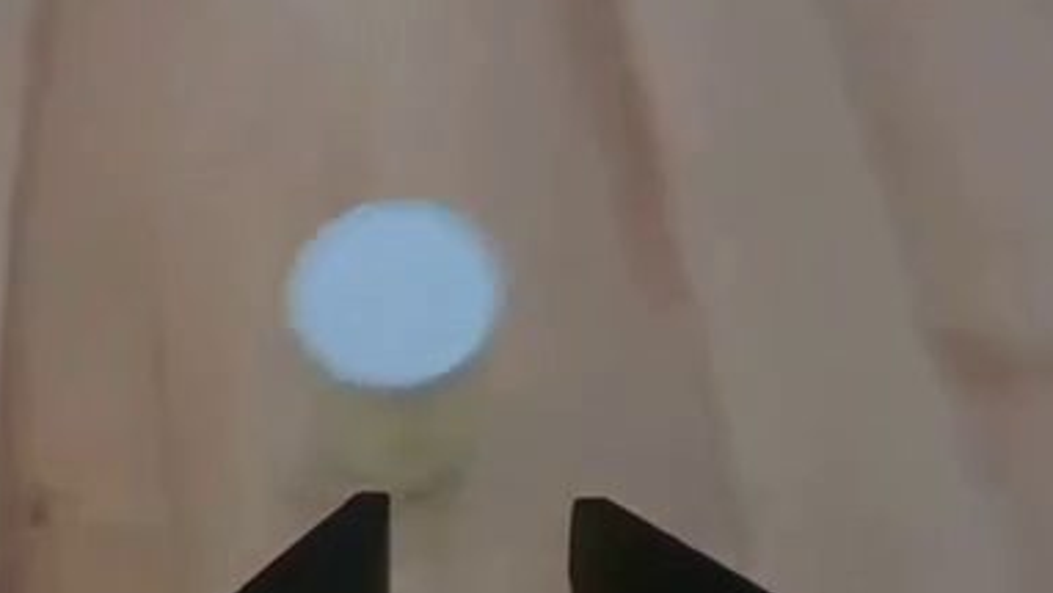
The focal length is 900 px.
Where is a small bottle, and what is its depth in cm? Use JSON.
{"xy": [395, 277], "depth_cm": 11.3}
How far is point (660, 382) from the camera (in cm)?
17.7
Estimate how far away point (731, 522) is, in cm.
16.7
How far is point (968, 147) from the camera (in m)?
0.199
